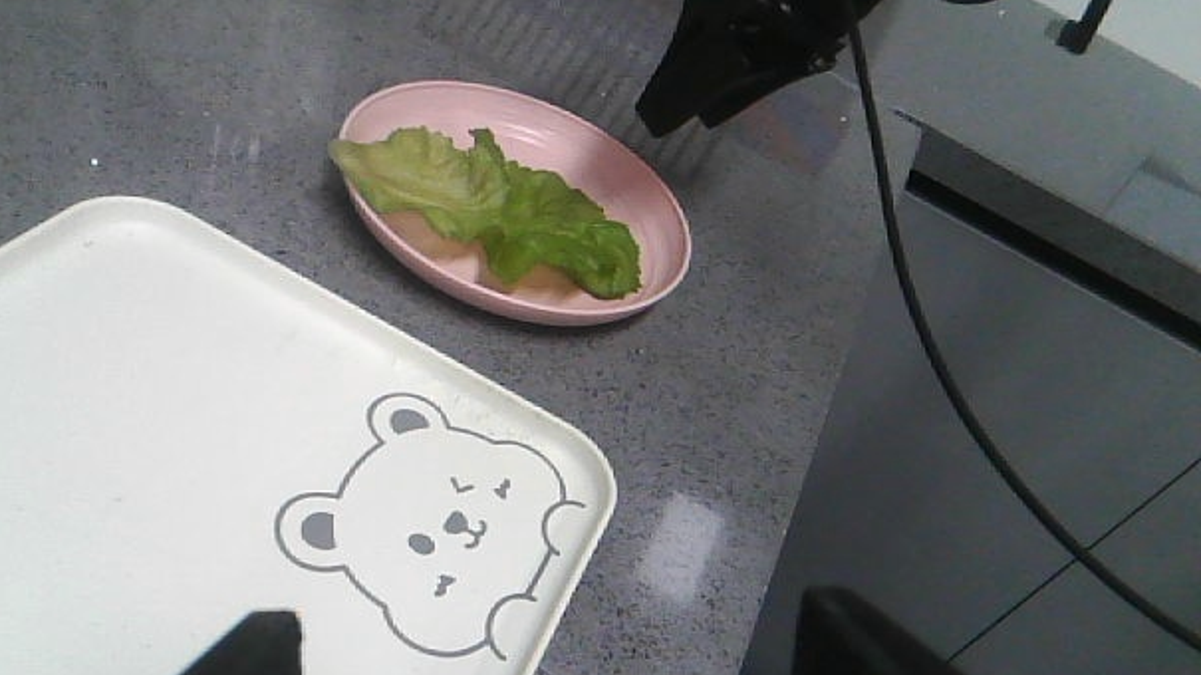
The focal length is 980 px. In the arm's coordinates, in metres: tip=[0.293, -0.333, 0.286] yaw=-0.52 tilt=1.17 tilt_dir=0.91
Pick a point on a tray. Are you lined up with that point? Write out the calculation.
Tray: at (183, 443)
Where the gripper would land if lowered straight down: below the image
Error right in the image ≈ -0.068 m
Error up in the image ≈ 0.191 m
Image right, in the arm's axes = (cos(yaw), sin(yaw)) = (cos(-0.52), sin(-0.52)) = (0.868, -0.497)
Image up, in the arm's axes = (-sin(yaw), cos(yaw)) = (0.497, 0.868)
Move = error right · image right + error up · image up = -0.068 · (0.868, -0.497) + 0.191 · (0.497, 0.868) = (0.036, 0.200) m
Goal = tip + move = (0.293, -0.333) + (0.036, 0.200) = (0.329, -0.133) m
Length of the move = √(0.036² + 0.200²) = 0.203 m
Lined up (within 0.02 m)? 0.203 ≥ 0.02, so no
